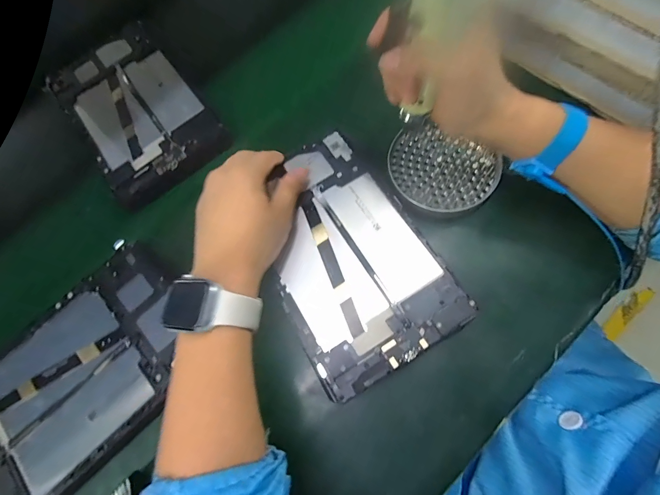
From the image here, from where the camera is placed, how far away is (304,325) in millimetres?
320

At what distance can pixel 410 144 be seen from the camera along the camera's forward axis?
0.381 metres

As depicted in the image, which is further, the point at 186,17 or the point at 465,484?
the point at 186,17

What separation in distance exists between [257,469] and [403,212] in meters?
0.252

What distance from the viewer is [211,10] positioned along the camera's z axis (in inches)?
24.71

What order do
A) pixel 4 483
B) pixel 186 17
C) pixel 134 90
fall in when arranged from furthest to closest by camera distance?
pixel 186 17 > pixel 134 90 > pixel 4 483

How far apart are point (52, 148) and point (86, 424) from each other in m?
0.453

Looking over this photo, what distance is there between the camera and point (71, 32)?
55.1cm

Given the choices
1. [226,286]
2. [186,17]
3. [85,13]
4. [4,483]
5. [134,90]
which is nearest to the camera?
[226,286]

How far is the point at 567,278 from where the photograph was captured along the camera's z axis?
0.332 meters

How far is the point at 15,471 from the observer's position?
305mm

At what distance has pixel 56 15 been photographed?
0.534 metres

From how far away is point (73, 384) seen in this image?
0.325 metres

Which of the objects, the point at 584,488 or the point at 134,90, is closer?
the point at 584,488

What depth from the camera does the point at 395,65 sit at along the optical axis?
25.6 cm

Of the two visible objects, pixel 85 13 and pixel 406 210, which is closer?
pixel 406 210

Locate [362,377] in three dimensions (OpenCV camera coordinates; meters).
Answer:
(0.028, 0.114, 0.301)

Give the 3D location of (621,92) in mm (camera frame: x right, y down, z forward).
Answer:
(300, -159, 352)

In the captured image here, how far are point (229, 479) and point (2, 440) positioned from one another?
10.25 inches

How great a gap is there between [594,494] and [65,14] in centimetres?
87.3

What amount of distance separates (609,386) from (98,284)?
53.4 centimetres

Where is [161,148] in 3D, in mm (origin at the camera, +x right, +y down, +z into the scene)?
(-199, -117, 403)

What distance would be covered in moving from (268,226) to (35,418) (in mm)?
285
